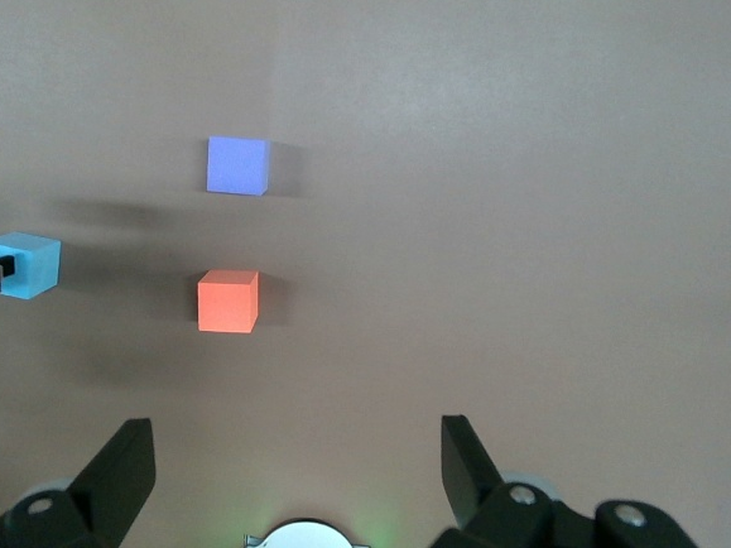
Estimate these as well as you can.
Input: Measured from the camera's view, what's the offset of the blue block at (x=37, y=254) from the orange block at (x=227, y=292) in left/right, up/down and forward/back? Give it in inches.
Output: 8.9 inches to the left, 1.7 inches up and 0.1 inches back.
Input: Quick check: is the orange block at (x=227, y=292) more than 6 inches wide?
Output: No.
